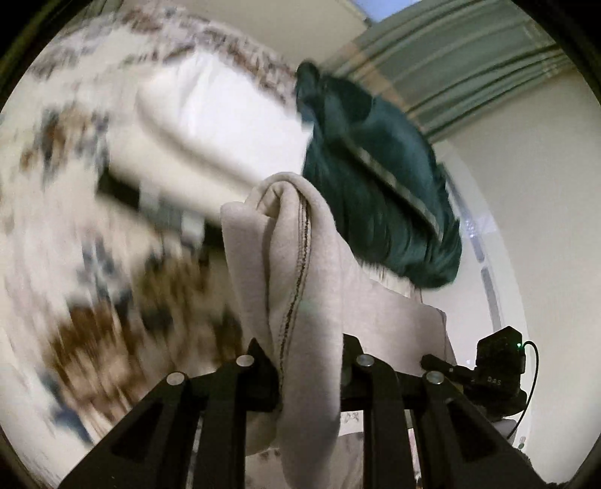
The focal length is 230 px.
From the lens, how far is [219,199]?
0.900 ft

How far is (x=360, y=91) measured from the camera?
785 millimetres

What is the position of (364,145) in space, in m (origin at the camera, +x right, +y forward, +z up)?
(0.153, 0.511, 0.268)

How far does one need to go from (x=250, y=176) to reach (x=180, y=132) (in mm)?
103

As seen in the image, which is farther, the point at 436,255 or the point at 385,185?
the point at 436,255

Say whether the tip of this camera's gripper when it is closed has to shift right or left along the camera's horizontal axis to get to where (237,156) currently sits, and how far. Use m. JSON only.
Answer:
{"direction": "left", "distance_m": 0.075}

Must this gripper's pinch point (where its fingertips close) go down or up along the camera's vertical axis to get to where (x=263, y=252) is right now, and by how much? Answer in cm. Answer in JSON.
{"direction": "up", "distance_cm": 3.6}

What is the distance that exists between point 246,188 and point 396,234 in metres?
0.426

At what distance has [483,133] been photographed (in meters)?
1.009

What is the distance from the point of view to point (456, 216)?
1000mm

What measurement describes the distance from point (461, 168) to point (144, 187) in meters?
1.479

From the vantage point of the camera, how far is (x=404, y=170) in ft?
1.723

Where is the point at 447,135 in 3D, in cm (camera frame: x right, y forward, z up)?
(101.3, 121.2, 82.5)

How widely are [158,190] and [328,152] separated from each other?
0.466m

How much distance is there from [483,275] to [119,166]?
121.6 cm

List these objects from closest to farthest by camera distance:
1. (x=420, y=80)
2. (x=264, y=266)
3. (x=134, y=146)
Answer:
(x=264, y=266) → (x=134, y=146) → (x=420, y=80)

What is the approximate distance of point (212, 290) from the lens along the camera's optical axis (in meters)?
0.324

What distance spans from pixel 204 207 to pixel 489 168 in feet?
4.740

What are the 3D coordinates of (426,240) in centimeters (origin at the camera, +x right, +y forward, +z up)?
(38.7, 64.4, 4.1)

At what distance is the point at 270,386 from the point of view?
0.073m

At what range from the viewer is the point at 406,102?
3.626ft

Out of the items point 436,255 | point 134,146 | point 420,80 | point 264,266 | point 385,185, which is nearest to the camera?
point 264,266

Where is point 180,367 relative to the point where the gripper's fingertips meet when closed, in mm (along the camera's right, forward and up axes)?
(-160, 116, -115)

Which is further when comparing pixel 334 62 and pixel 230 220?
pixel 334 62

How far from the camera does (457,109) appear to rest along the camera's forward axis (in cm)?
103.1

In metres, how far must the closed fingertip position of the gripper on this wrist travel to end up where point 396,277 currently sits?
0.757

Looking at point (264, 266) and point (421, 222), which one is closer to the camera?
point (264, 266)
